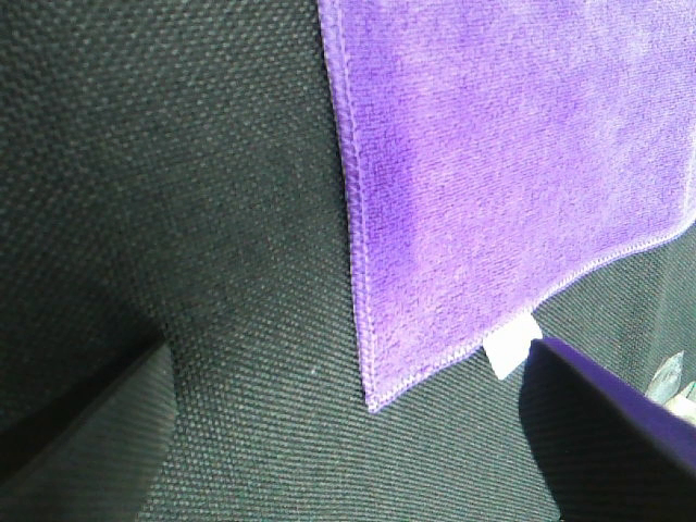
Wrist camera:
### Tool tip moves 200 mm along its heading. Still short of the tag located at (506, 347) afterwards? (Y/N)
N

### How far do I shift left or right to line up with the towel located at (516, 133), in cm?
right: 5.7 cm

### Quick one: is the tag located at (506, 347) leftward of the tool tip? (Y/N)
N

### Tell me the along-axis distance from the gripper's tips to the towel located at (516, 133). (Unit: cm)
~7.4 cm

